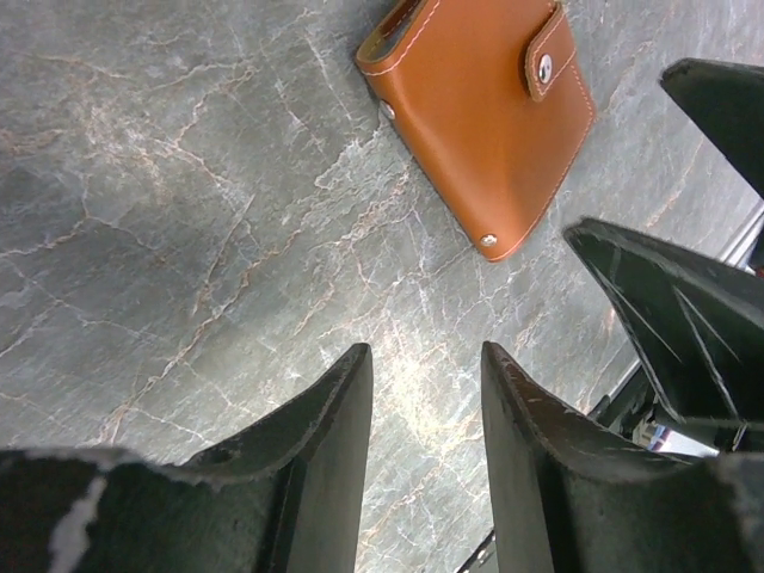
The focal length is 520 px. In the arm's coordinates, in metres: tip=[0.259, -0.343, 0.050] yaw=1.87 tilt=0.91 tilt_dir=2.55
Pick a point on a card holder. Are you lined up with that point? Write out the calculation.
Card holder: at (467, 66)
Going straight down, the gripper lands at: (340, 312)
Error right in the image ≈ 0.039 m
Error up in the image ≈ 0.078 m
Image right, in the arm's axes = (cos(yaw), sin(yaw)) = (cos(1.87), sin(1.87)) = (-0.295, 0.956)
Image up, in the arm's axes = (-sin(yaw), cos(yaw)) = (-0.956, -0.295)
Move = error right × image right + error up × image up = 0.039 × (-0.295, 0.956) + 0.078 × (-0.956, -0.295) = (-0.086, 0.014) m
Goal = tip + move = (0.259, -0.343) + (-0.086, 0.014) = (0.173, -0.329) m
Length of the move = √((-0.086)² + 0.014²) = 0.087 m
Lined up (within 0.02 m)? 0.087 ≥ 0.02, so no
